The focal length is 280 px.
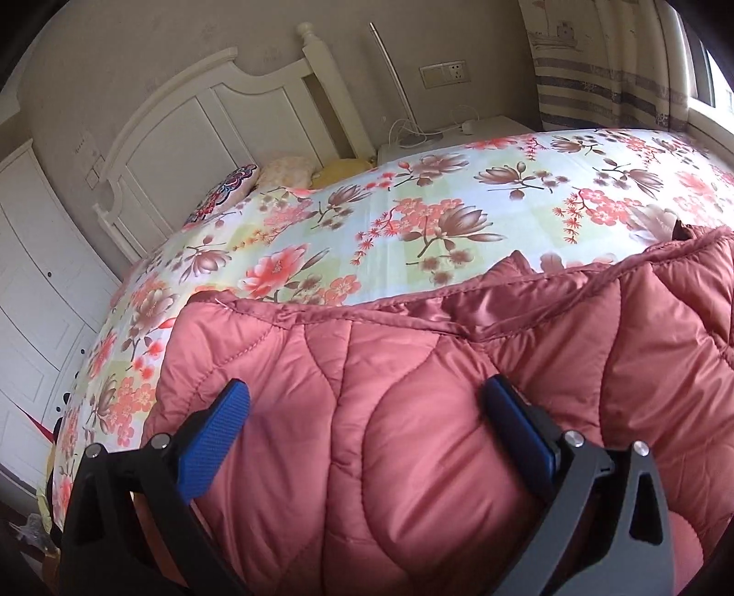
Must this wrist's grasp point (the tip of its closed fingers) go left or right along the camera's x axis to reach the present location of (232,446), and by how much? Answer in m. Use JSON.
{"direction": "left", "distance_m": 0.050}

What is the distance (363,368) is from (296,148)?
3.301 ft

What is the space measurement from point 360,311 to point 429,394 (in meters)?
0.05

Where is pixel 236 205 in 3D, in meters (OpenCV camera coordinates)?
(-0.188, -0.143, 0.368)

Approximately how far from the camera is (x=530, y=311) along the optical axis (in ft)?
0.37

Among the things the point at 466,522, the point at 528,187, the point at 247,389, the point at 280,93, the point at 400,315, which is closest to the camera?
the point at 466,522

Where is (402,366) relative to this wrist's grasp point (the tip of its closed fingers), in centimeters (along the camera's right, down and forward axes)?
(1.4, -1.1, -2.6)

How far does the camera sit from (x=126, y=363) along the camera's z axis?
209 mm

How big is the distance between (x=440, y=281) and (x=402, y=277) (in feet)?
0.10

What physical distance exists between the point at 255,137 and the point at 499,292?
3.458 feet

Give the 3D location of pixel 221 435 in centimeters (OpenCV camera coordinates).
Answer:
(-4.9, 4.5, 8.0)

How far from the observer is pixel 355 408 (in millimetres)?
93

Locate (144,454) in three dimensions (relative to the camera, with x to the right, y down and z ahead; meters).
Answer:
(-0.061, 0.042, 0.052)

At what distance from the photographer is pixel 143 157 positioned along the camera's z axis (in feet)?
2.78

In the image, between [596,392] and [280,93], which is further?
[280,93]

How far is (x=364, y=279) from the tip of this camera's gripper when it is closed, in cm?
10.4

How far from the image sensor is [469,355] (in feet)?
0.36

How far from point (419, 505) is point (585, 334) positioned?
0.09 m

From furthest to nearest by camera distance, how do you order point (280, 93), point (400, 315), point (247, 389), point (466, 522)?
point (280, 93) > point (400, 315) > point (247, 389) > point (466, 522)

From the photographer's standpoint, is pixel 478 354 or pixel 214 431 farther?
pixel 478 354

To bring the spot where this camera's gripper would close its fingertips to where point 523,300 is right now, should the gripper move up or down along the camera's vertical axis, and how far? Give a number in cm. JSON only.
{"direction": "up", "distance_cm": 3.6}

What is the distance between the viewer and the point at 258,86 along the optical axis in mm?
712

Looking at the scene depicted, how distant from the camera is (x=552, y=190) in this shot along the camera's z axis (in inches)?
8.26

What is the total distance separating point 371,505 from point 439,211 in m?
0.24

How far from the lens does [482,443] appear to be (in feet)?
0.28

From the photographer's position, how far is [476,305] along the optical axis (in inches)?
4.79

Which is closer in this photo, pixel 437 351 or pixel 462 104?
pixel 437 351
